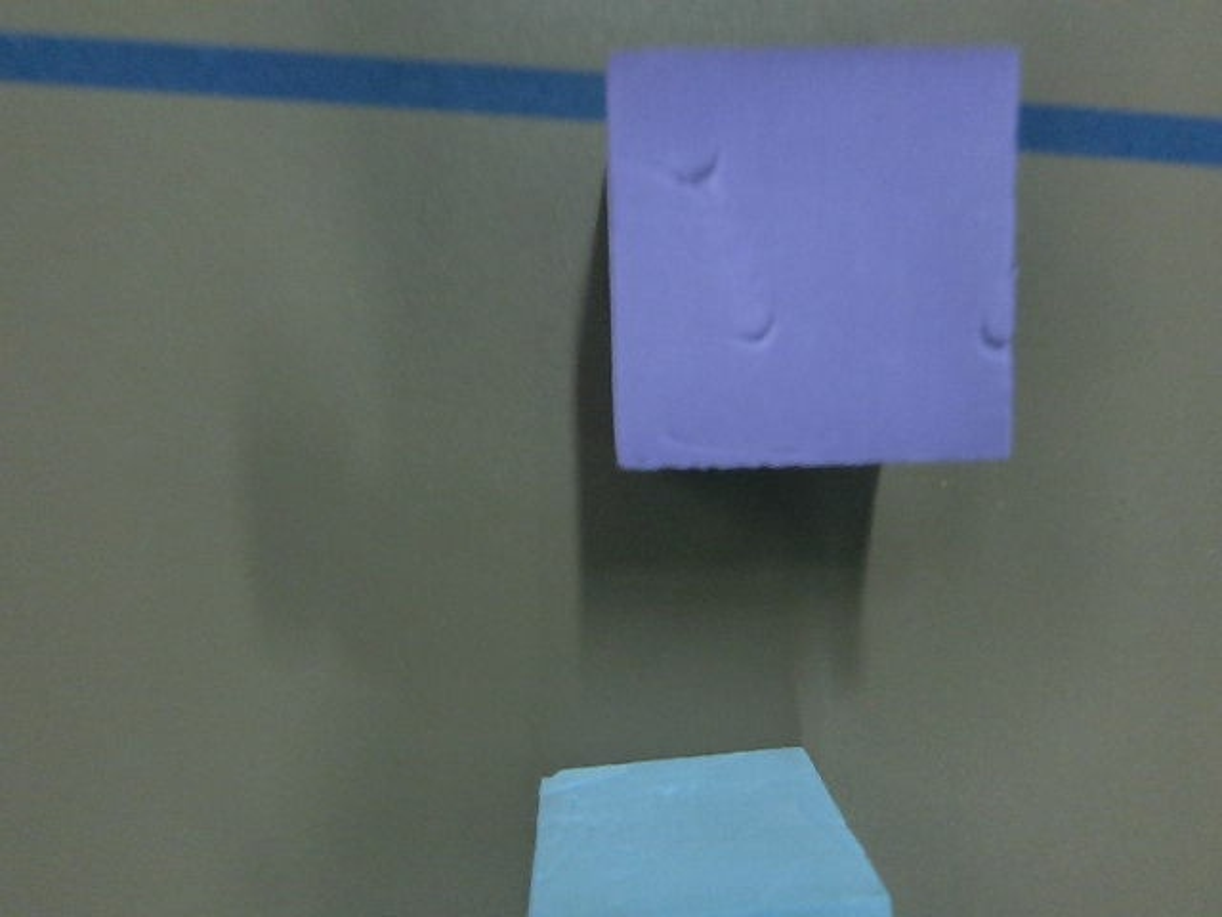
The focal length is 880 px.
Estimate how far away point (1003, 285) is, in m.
0.12
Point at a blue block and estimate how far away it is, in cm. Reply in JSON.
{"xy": [715, 835], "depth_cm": 15.2}
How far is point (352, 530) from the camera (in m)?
0.18
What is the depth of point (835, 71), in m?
0.12
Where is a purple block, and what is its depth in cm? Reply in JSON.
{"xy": [812, 201], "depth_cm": 12.1}
